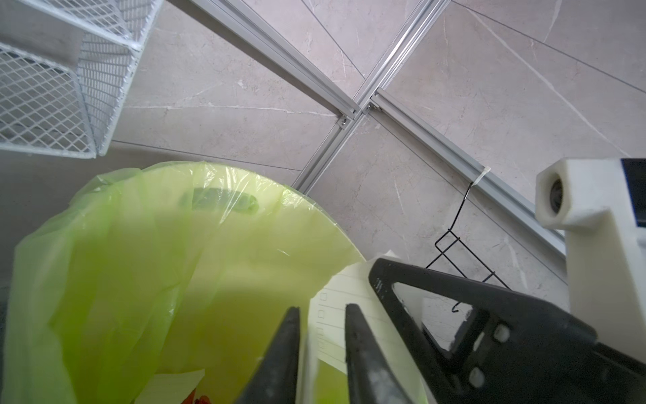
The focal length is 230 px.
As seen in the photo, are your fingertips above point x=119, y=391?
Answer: Yes.
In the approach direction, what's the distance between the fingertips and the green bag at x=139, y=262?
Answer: 69 mm.
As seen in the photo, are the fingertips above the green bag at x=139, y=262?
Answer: No.
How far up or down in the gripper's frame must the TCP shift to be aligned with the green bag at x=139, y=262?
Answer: Down: 34 mm.
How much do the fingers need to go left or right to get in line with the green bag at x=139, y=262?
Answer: Left: 139 mm.
